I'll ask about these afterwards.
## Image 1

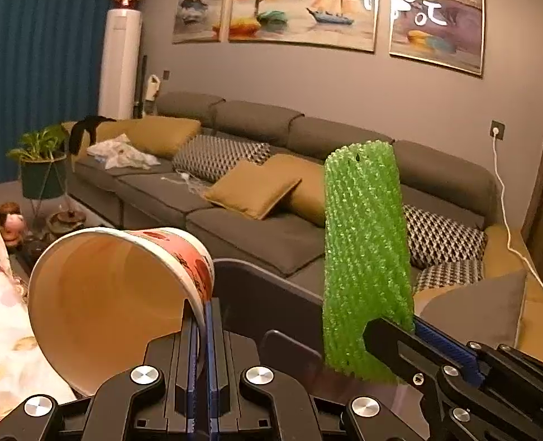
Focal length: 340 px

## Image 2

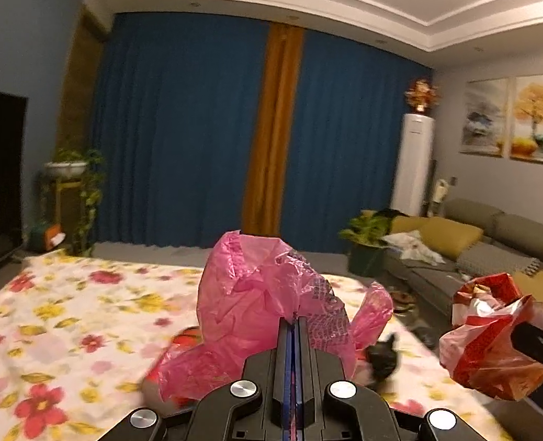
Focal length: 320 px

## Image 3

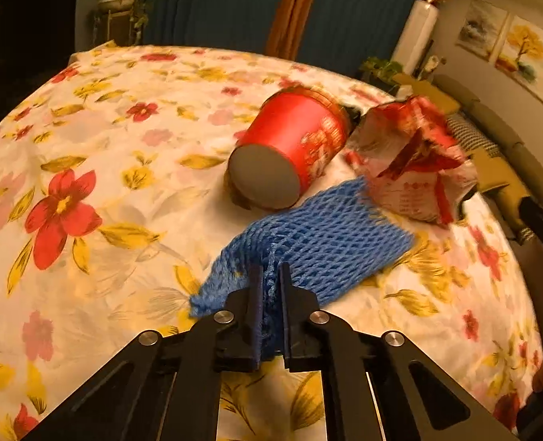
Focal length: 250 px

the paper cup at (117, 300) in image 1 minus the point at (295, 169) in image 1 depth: -1.71 meters
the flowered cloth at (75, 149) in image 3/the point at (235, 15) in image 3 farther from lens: The point at (235, 15) in image 3
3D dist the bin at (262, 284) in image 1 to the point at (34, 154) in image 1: 1.13 meters
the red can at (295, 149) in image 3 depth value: 0.14 meters
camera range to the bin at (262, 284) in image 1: 0.36 meters
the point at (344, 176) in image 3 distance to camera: 0.22 meters
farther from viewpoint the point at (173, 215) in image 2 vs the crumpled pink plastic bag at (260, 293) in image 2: The point at (173, 215) in image 2
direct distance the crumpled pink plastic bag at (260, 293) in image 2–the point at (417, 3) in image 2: 3.24 meters
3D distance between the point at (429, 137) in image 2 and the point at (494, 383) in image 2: 3.46 meters
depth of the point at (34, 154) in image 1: 1.02 meters
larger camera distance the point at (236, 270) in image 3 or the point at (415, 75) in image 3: The point at (415, 75) in image 3
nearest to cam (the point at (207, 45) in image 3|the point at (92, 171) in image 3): The point at (92, 171) in image 3
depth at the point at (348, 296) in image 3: 0.14 meters
